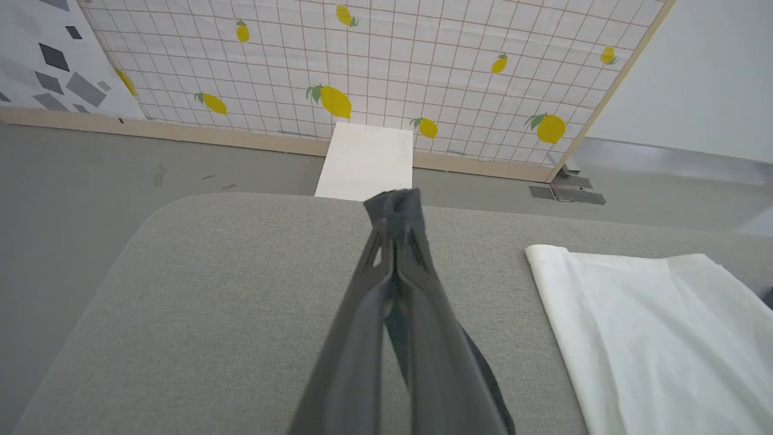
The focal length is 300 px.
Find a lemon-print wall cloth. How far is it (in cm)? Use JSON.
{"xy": [484, 73], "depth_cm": 71.8}
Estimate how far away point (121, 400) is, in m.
0.241
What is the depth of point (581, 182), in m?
1.004
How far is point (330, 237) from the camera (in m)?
0.358
